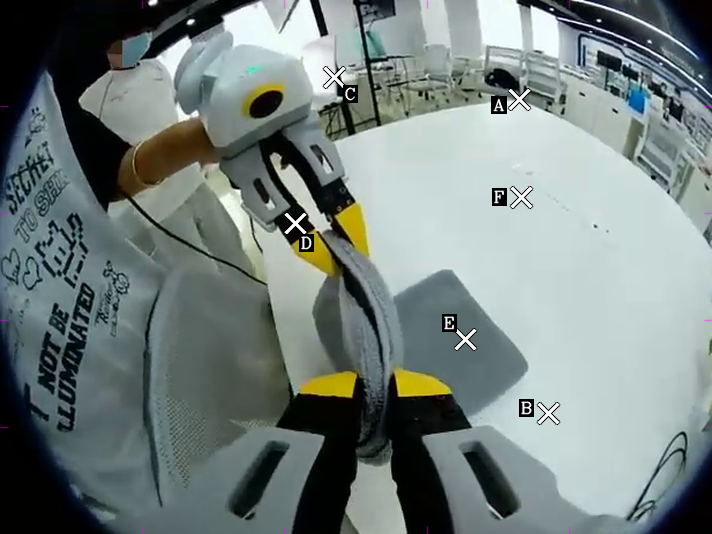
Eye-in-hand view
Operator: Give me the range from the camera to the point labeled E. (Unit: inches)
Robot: Estimated at 10.8 inches.
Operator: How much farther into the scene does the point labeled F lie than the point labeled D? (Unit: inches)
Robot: The point labeled F sits 8.7 inches further back.
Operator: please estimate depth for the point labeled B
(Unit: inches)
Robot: It's 7.2 inches away.
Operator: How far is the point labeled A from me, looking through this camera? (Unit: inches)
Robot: I'd say 63.6 inches.
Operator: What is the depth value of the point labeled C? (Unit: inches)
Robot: 24.2 inches.
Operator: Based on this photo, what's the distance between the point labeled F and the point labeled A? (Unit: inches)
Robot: About 93.4 inches, straight-line.
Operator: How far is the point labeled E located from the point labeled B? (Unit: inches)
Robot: I'd say 6.1 inches.
